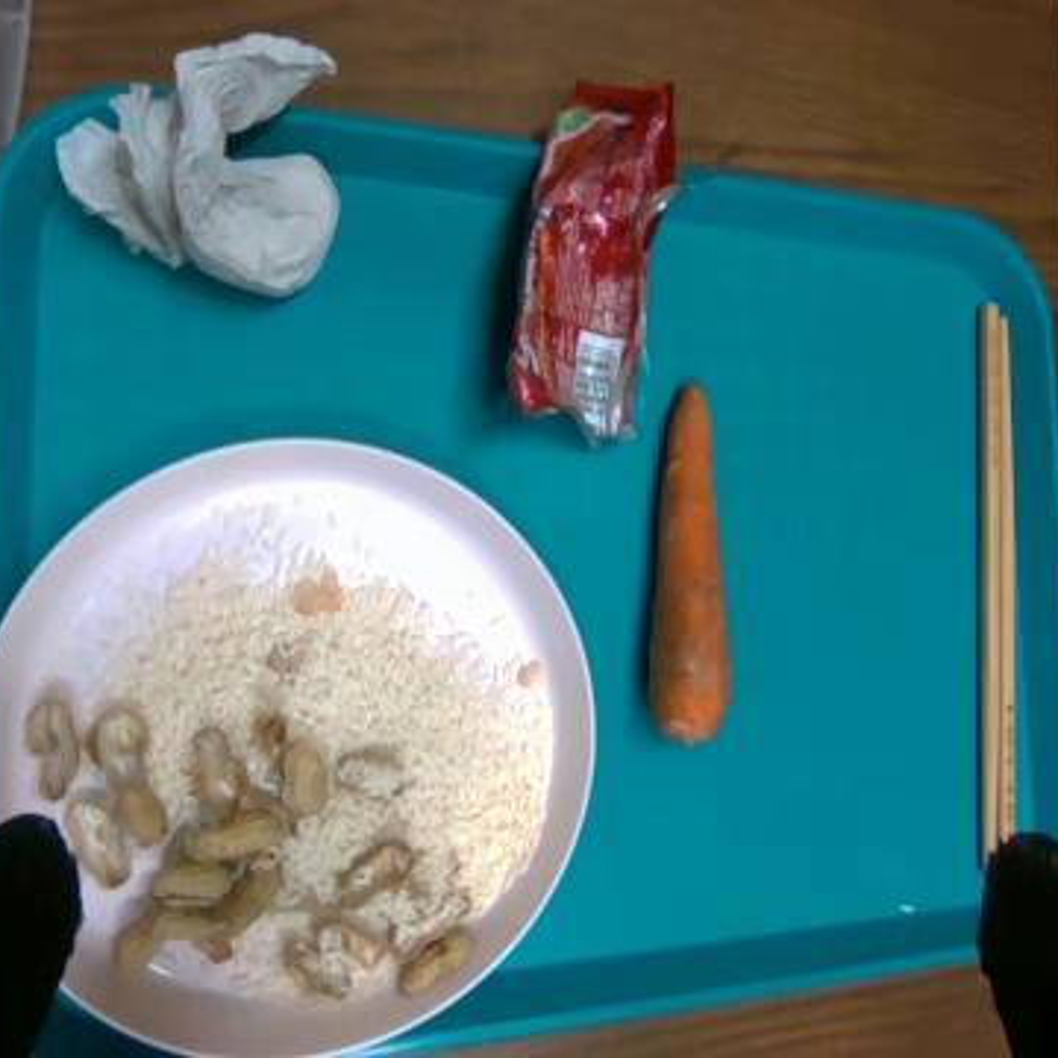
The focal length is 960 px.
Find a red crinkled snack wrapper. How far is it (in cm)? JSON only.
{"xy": [609, 171], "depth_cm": 33.7}
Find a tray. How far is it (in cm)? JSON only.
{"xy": [774, 871], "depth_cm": 36.1}
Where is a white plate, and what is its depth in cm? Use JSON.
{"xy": [401, 527], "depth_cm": 31.4}
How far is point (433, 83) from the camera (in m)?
0.35
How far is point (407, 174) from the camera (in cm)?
33.5
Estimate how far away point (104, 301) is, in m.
0.30
